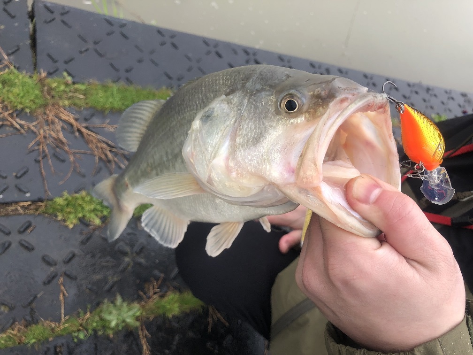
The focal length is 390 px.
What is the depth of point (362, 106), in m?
0.22
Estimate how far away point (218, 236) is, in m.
0.35
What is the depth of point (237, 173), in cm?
26.0
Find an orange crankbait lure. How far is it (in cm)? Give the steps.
Location: (424, 151)
Edge pixels: (391, 81), (445, 202)
Span in the image = √((445 - 391)² + (202 - 81)²) = 133 px
Physical span ≈ 9.1 cm
Distance from the camera = focal length · physical span / span in the image = 390 · 9.1 / 133 = 26.7 cm
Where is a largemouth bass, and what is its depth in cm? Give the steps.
Location: (249, 153)
Edge pixels: (93, 190), (391, 127)
Span in the image = √((391 - 93)² + (190 - 127)²) = 305 px
Physical span ≈ 21.0 cm
Distance from the camera = focal length · physical span / span in the image = 390 · 21.0 / 305 = 26.9 cm
